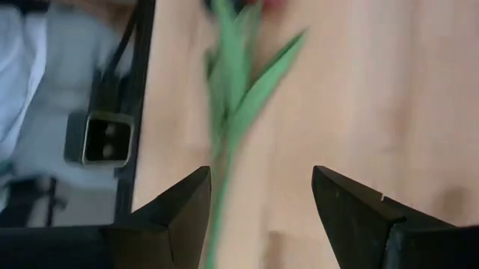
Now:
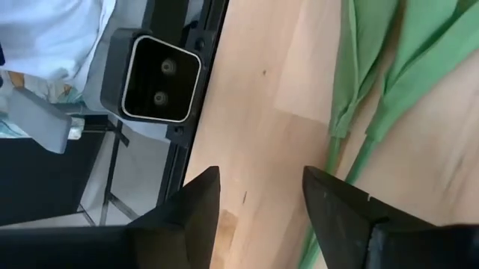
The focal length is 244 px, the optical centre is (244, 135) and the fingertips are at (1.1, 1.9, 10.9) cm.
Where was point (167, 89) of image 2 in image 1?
[111, 142]
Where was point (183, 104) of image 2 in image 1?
[124, 151]
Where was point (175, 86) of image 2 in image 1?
[116, 140]
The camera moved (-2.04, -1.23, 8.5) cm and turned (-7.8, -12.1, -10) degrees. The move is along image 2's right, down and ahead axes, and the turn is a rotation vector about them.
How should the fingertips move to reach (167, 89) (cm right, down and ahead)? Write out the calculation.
Same point in image 1: (111, 142)
Lens distortion: small
With the camera's turn undone = (111, 142) rotated by (7.8, 12.1, 10) degrees = (174, 92)
Parallax in x = 174 - 167 = 7 px, too small to triangulate
Estimated depth: about 13.9 cm
Right of the camera = (x - centre x) * depth / focal length = (167 - 244) * 13.9 / 244 = -4.4 cm
Down from the camera = (y - centre y) * depth / focal length = (89 - 135) * 13.9 / 244 = -2.6 cm
From the fingertips = (right, down, depth) - fingertips = (-4.4, -2.6, 13.9) - (1.1, 1.9, 10.9) = (-5.5, -4.5, 3.0) cm
Between the fingers? no
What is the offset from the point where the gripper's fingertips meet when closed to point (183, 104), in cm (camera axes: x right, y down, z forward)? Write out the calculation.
Same point in image 1: (124, 151)
Lens distortion: small
With the camera's turn undone = (124, 151) rotated by (7.8, 12.1, 10) degrees = (184, 102)
Parallax in y = 102 - 104 = -2 px, too small to triangulate
Estimated depth: about 14.9 cm
Right of the camera = (x - centre x) * depth / focal length = (183 - 244) * 14.9 / 244 = -3.7 cm
Down from the camera = (y - centre y) * depth / focal length = (104 - 135) * 14.9 / 244 = -1.9 cm
From the fingertips = (right, down, depth) - fingertips = (-3.7, -1.9, 14.9) - (1.1, 1.9, 10.9) = (-4.8, -3.8, 4.0) cm
Between the fingers? no
